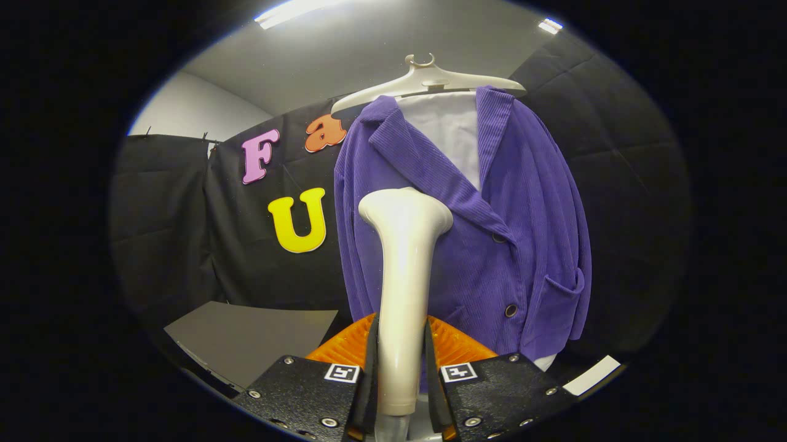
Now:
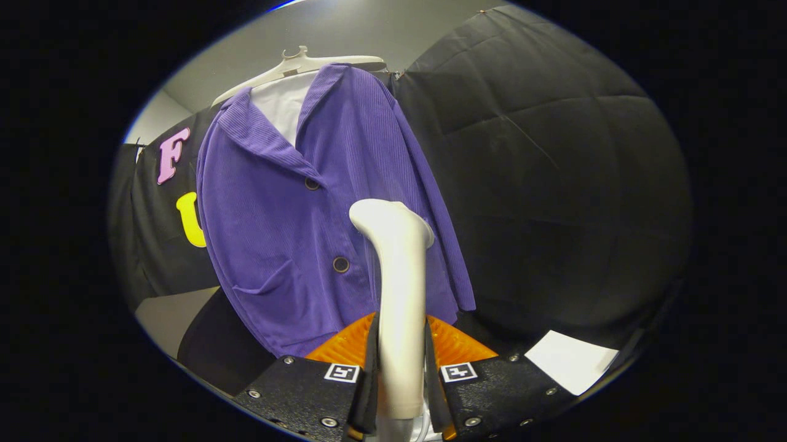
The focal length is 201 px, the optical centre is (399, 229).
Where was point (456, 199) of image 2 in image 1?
hidden
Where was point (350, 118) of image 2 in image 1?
[532, 163]
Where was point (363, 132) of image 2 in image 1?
[546, 183]
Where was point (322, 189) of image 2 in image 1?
[513, 242]
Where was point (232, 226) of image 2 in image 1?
hidden
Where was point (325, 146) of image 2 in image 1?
[513, 193]
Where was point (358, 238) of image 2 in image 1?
[534, 289]
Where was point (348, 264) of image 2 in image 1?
[519, 311]
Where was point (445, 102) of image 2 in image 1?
[556, 127]
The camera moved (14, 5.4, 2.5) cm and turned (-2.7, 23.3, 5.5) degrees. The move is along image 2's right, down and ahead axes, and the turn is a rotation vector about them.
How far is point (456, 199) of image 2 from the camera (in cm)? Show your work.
Match in image 1: hidden, so can't triangulate
Depth by eye ≈ 79.2 cm
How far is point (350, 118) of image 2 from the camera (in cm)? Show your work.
Match in image 1: (532, 163)
Lens distortion: too large to triangulate
Depth by eye ≈ 23.7 cm
